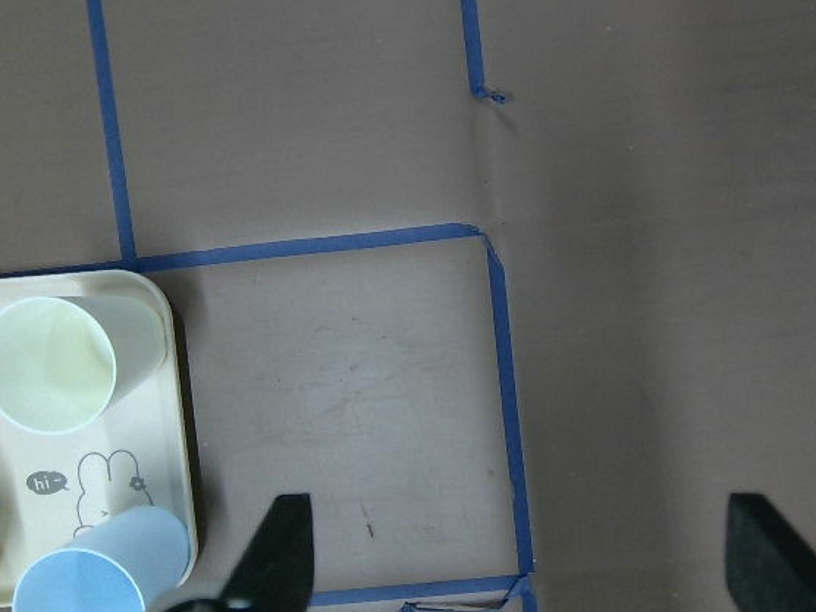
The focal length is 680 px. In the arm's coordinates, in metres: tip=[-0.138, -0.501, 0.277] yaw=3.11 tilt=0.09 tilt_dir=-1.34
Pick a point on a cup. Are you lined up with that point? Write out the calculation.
Cup: at (122, 564)
Where the gripper would land: (506, 338)
Error right in the image ≈ -0.219 m
Error up in the image ≈ -0.116 m
Image right, in the arm's axes = (cos(yaw), sin(yaw)) = (cos(3.11), sin(3.11)) = (-1.000, 0.032)
Image up, in the arm's axes = (-sin(yaw), cos(yaw)) = (-0.032, -1.000)
Move = error right × image right + error up × image up = -0.219 × (-1.000, 0.032) + (-0.116) × (-0.032, -1.000) = (0.223, 0.109) m
Target = tip + move = (-0.138, -0.501) + (0.223, 0.109) = (0.085, -0.392) m
Length of the move = √(0.223² + 0.109²) = 0.248 m
Lined up (within 0.02 m)? 0.248 ≥ 0.02, so no
